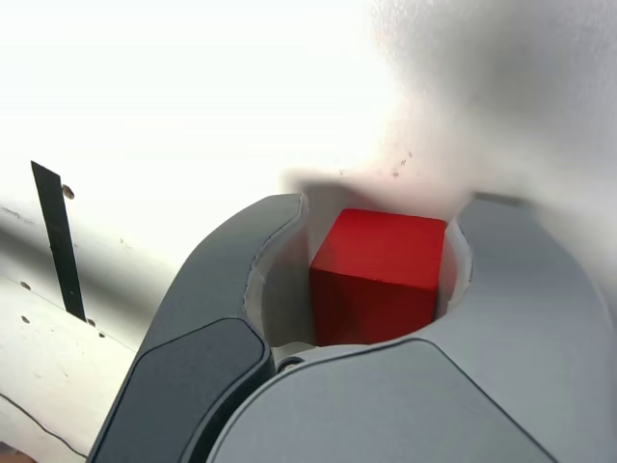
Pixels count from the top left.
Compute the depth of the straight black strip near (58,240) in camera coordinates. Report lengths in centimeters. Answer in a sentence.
The z-distance from the camera to the straight black strip near (58,240) is 25 cm.
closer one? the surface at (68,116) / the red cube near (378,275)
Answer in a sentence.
From the camera's viewpoint, the closer of the surface at (68,116) and the red cube near (378,275) is the red cube near (378,275).
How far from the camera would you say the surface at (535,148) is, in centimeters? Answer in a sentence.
In camera coordinates, the surface at (535,148) has a depth of 11 cm.
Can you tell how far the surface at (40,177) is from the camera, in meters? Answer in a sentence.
Measured from the camera, the surface at (40,177) is 0.22 m away.
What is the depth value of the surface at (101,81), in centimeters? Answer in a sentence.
Seen from the camera, the surface at (101,81) lies at a depth of 16 cm.
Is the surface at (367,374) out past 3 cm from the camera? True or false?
True
